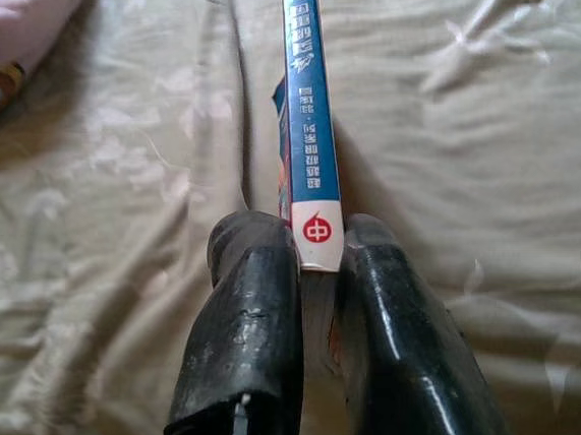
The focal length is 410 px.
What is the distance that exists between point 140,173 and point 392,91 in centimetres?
20.6

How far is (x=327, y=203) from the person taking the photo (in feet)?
0.316

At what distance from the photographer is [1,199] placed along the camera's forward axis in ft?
1.047

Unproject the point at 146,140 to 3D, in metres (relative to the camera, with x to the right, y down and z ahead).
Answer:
(-0.117, -0.062, 0.326)

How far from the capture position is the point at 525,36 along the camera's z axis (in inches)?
13.15

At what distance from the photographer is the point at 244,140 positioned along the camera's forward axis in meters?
0.310

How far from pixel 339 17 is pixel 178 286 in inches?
11.26

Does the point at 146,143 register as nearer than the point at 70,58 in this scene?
Yes

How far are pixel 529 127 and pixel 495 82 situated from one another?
0.163 feet

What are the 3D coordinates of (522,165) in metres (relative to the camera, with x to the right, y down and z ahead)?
(0.156, -0.035, 0.272)

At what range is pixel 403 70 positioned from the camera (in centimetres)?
33.2

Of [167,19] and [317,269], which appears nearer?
[317,269]

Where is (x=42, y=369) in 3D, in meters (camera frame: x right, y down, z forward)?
(-0.153, 0.094, 0.250)

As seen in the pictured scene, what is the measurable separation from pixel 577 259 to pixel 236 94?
10.44 inches

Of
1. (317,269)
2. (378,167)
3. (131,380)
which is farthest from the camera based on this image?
(378,167)

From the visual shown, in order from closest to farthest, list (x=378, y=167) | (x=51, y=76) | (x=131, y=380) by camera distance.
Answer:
(x=131, y=380)
(x=378, y=167)
(x=51, y=76)

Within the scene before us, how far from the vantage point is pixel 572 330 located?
226 millimetres

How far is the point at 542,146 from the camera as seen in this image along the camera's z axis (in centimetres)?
27.6

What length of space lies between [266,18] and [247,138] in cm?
15.4

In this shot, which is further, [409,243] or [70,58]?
[70,58]

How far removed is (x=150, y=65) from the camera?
376mm

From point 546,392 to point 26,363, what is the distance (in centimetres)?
31.1

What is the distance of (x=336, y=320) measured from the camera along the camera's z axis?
0.088 meters
